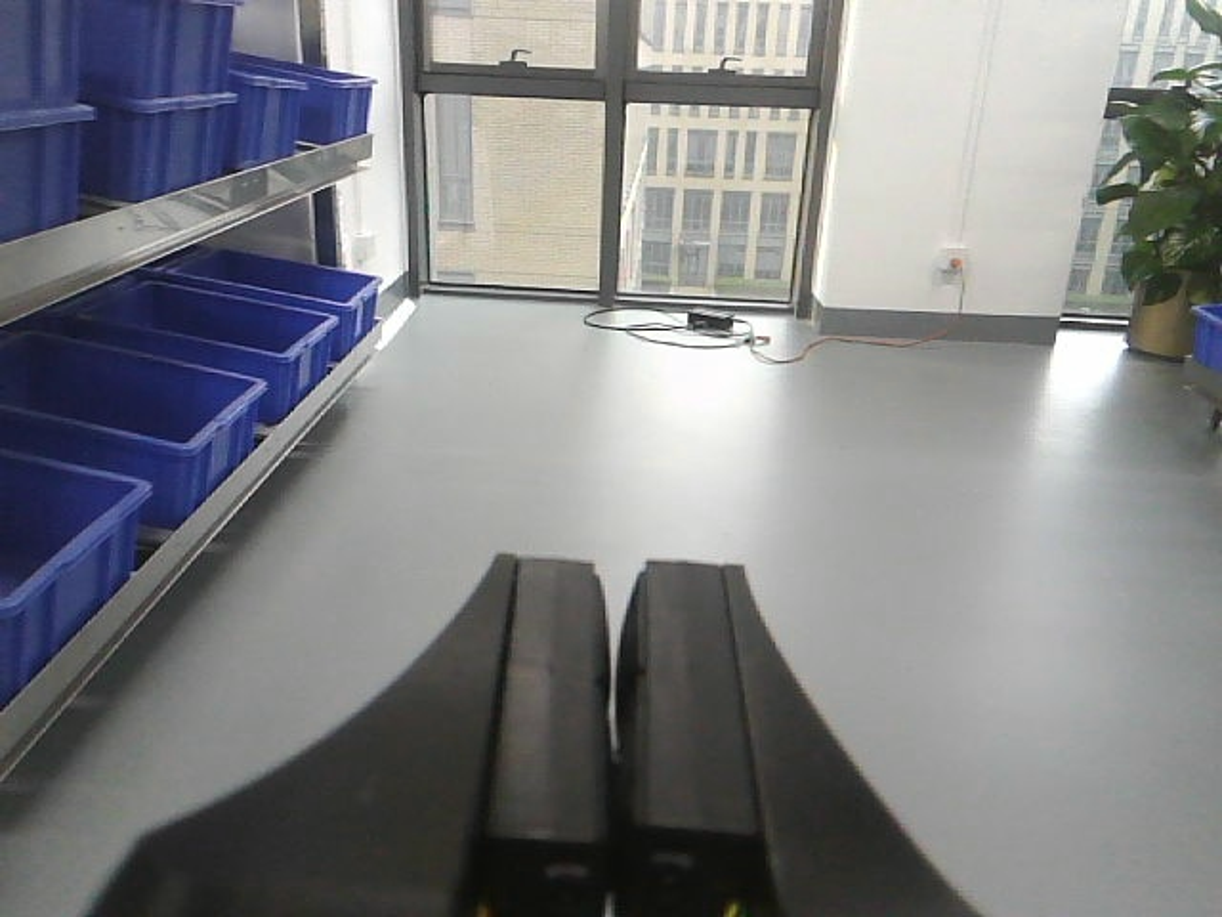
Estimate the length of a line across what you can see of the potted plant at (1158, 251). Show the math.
True size ~ 102.8 cm
Edge pixels: (1158, 73), (1158, 354)
Size in pixels = 354 - 73 = 281 px
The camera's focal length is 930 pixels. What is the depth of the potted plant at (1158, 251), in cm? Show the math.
Distance from the camera = focal length * true size / size in pixels = 930 * 102.8 / 281 = 340.2 cm
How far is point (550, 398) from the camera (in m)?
2.83
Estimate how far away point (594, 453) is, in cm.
243.9
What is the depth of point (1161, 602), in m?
1.85
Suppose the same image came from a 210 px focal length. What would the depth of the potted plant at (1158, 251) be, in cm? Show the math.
Distance from the camera = focal length * true size / size in pixels = 210 * 102.8 / 281 = 76.8 cm
